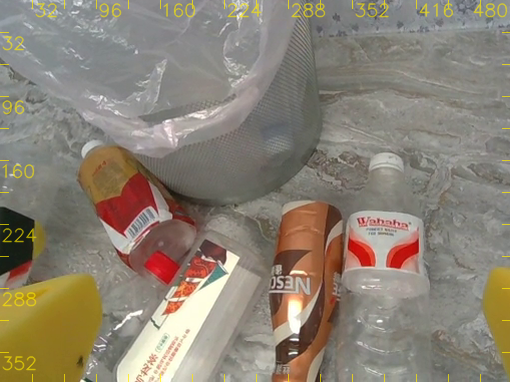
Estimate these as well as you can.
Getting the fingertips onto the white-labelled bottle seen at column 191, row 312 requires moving 71 mm to the left, 163 mm down and 136 mm forward.
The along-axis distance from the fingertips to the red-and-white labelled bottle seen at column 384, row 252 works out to 157 mm.
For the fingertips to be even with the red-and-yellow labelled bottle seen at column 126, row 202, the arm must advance 235 mm.
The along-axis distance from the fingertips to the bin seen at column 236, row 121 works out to 184 mm.
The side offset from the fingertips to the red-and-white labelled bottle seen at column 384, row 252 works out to 71 mm to the right.
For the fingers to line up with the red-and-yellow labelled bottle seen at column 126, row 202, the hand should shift 150 mm to the left.
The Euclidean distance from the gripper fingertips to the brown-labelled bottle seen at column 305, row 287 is 211 mm.
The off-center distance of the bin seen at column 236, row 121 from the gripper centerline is 36 mm to the left.
